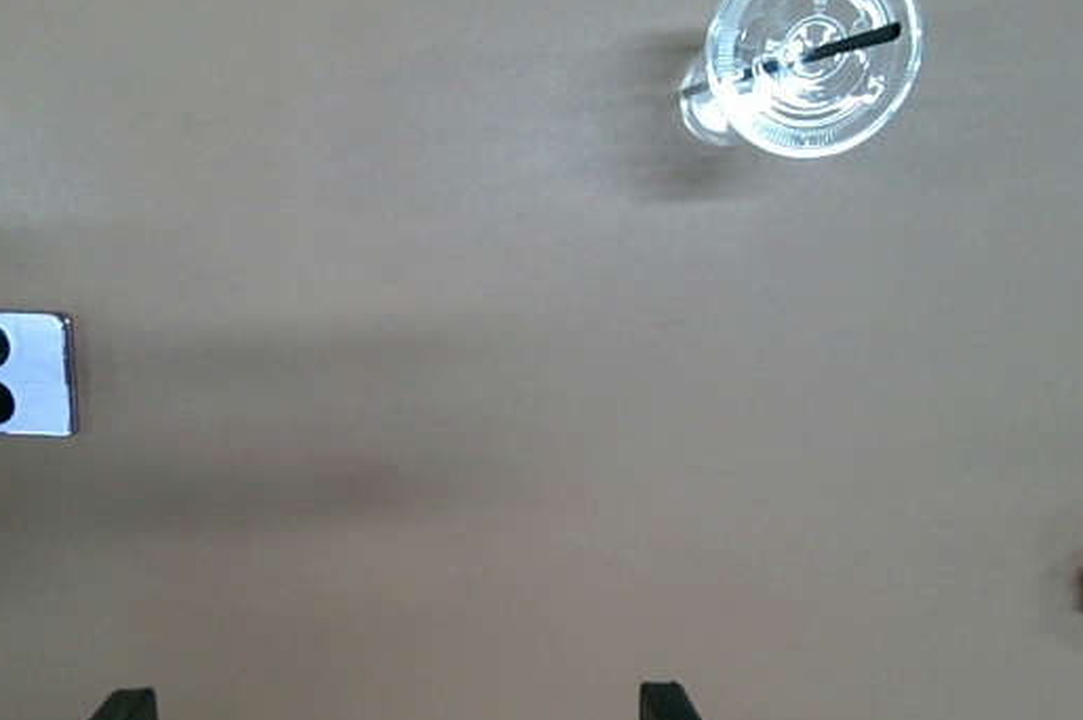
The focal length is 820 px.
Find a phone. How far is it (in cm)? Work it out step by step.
Pixel: (15, 354)
Edges: (16, 312), (16, 434)
Span in pixels = 434 - 312 = 122 px
True span: about 8.5 cm
Depth = focal length * true span / span in pixels = 820 * 8.5 / 122 = 57.1 cm
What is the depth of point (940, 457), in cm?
55.5
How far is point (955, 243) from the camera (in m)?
0.524
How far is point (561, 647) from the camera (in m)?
0.596
